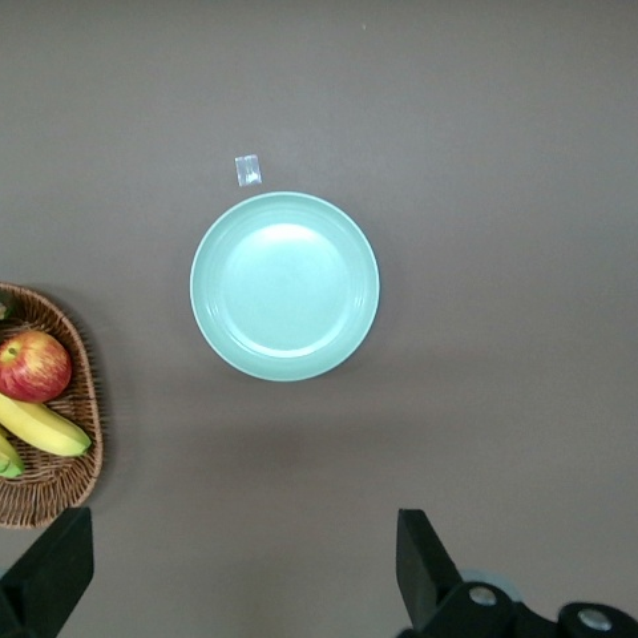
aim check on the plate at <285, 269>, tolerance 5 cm Nope.
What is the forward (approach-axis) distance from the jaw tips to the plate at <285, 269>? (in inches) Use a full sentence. Ignoring sideways offset, the plate at <285, 269> is ahead of the fingertips along the gripper's axis by 15.8 in.
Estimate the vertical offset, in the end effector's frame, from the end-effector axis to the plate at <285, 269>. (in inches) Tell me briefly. The gripper should go 3.4 in up.
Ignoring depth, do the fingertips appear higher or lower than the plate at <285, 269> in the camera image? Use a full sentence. The fingertips are lower in the camera image.
